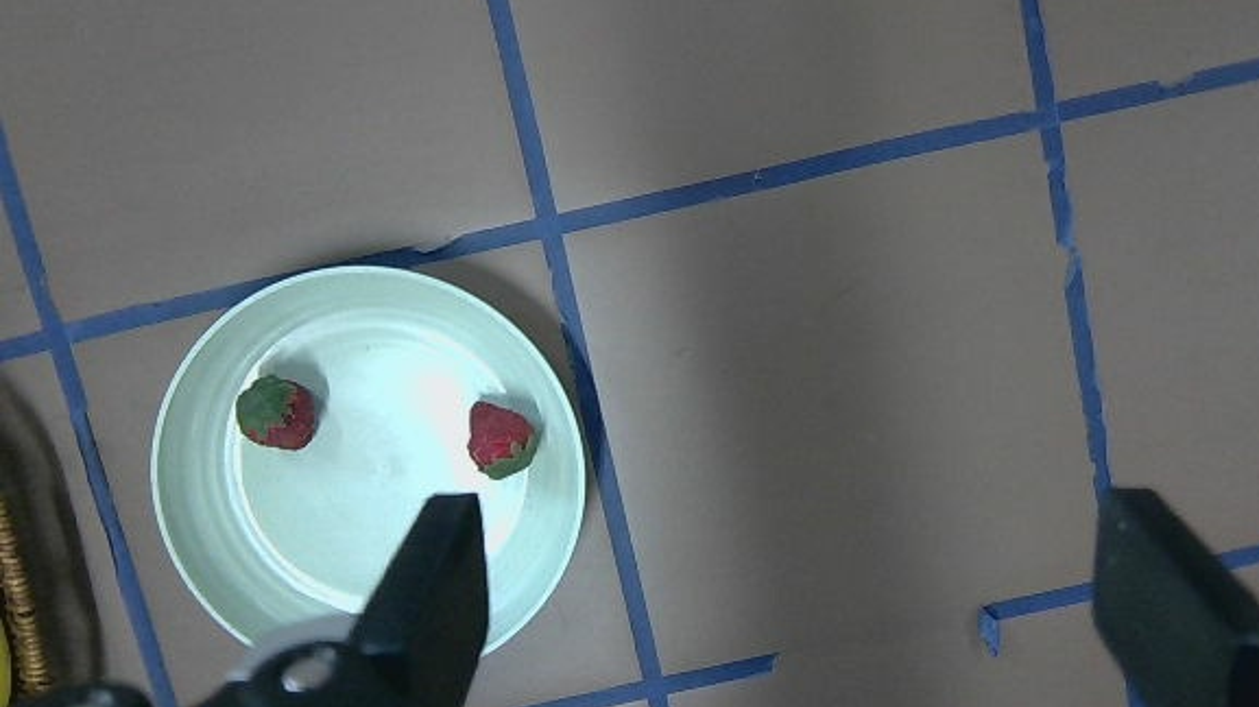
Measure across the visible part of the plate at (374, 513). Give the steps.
Actual span ≈ 19.8 cm
Opposite edges: (152, 450), (583, 466)
Apparent span = √((583 − 152)² + (466 − 450)²) = 431 px
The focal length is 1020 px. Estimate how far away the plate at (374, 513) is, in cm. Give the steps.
Distance from the camera = focal length × actual span / apparent span = 1020 × 19.8 / 431 = 46.9 cm
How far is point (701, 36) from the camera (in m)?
0.467
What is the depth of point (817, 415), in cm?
49.3
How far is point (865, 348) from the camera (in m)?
0.489
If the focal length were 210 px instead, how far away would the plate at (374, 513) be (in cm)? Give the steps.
Distance from the camera = focal length × actual span / apparent span = 210 × 19.8 / 431 = 9.6 cm
